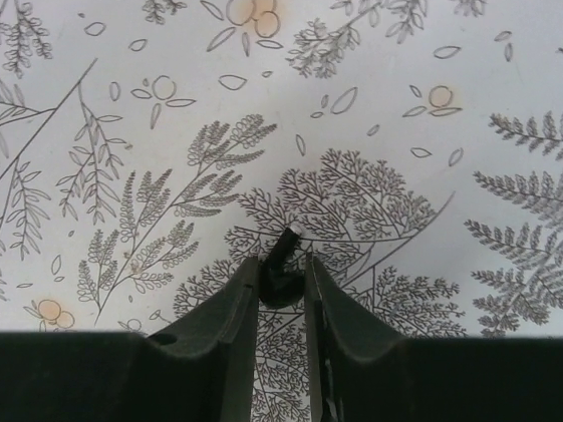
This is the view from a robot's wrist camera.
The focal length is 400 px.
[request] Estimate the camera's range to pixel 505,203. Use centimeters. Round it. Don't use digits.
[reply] fourteen centimetres
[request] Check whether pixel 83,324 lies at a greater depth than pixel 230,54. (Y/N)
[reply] Y
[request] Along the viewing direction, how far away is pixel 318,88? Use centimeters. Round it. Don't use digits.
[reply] thirteen centimetres
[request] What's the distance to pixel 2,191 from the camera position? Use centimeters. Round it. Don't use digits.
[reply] fifteen centimetres
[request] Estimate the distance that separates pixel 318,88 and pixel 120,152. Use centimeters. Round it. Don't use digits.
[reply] eight centimetres
